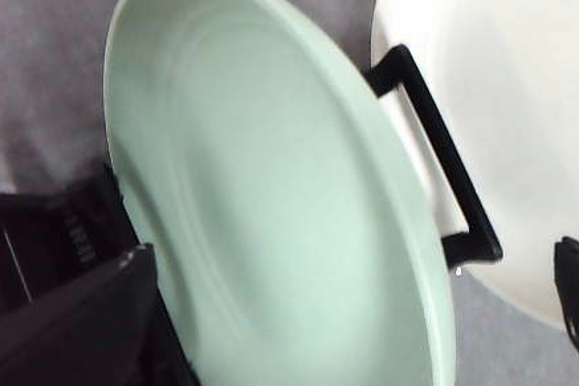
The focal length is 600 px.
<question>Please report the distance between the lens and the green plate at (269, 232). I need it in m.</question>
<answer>about 0.246 m</answer>
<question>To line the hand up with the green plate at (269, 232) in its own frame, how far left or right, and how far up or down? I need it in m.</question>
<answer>0.036 m left, 0.051 m down</answer>
